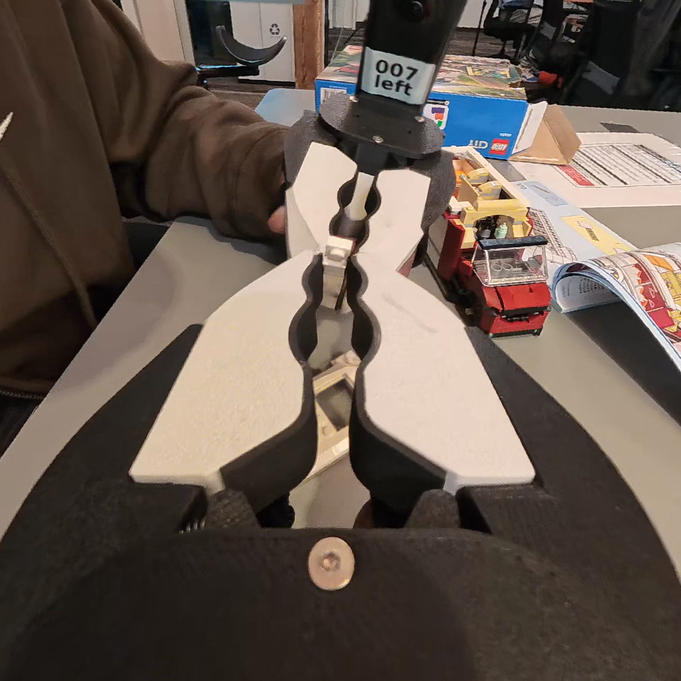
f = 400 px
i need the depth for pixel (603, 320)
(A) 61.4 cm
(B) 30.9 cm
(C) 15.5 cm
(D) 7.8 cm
B
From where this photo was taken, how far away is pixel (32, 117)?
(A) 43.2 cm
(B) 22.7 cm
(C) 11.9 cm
B
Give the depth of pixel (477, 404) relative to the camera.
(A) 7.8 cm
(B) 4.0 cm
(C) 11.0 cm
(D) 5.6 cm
A
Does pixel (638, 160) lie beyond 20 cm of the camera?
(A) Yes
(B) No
A
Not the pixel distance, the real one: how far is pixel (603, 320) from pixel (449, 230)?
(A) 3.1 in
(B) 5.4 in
B
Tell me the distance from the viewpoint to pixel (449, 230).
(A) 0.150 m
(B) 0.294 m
B
